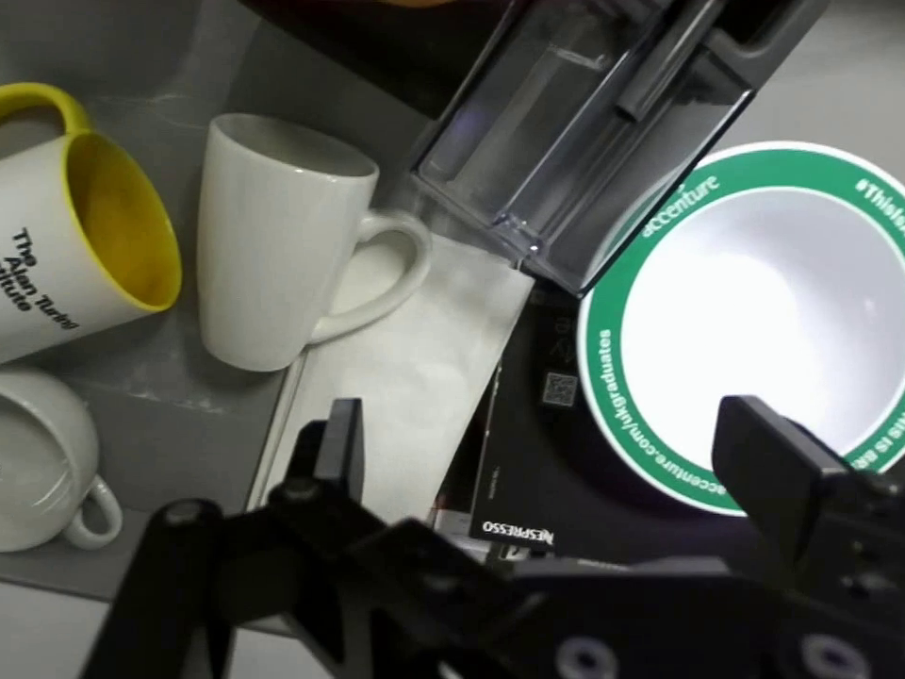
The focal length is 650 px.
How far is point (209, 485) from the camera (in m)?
0.374
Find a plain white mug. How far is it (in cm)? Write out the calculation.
Location: (282, 250)
Opposite edges: (198, 239), (431, 251)
Span in pixels = √((431 - 198)² + (251 - 239)²) = 233 px
Actual span ≈ 10.0 cm
Distance = focal length × actual span / span in pixels = 650 × 10.0 / 233 = 27.9 cm
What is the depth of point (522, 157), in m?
0.254
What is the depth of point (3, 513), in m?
0.336
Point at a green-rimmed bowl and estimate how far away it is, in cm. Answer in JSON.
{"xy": [775, 321], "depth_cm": 29.8}
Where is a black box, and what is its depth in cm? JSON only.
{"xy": [516, 482], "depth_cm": 33.4}
